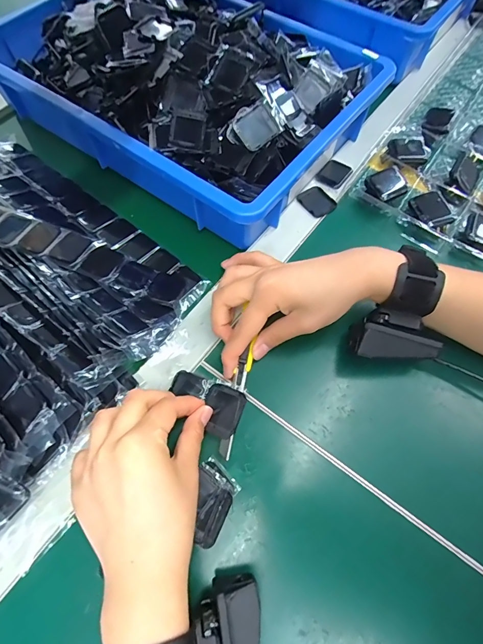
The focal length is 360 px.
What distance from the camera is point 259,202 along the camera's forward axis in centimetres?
31.7

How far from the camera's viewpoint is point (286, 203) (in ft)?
1.31

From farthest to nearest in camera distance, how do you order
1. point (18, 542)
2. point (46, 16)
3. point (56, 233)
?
point (46, 16) → point (56, 233) → point (18, 542)

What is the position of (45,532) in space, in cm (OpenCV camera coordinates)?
(-14.6, 15.6, 26.5)

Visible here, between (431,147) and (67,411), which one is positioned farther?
(431,147)

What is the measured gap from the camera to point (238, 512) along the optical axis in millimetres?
273

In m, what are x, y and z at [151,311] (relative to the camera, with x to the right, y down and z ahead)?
(-0.083, -0.010, 0.332)

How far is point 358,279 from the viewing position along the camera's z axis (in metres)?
0.27

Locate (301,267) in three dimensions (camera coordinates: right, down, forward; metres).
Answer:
(0.048, -0.044, 0.286)

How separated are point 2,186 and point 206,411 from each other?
0.34m

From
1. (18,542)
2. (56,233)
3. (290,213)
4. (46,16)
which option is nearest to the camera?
(18,542)

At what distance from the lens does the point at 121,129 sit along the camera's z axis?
35.5cm

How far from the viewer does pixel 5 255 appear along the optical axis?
0.35 m

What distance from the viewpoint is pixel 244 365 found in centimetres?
31.5

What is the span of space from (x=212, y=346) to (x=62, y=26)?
449 mm

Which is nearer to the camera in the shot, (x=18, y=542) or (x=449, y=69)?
(x=18, y=542)

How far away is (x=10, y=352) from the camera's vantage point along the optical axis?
287 millimetres

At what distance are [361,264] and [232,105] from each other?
0.20 metres

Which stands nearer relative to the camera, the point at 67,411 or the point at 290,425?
the point at 67,411

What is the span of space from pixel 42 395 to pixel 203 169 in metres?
0.24

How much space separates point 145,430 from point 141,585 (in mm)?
82

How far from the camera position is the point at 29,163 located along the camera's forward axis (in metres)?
0.44

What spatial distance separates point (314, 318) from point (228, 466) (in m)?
0.14
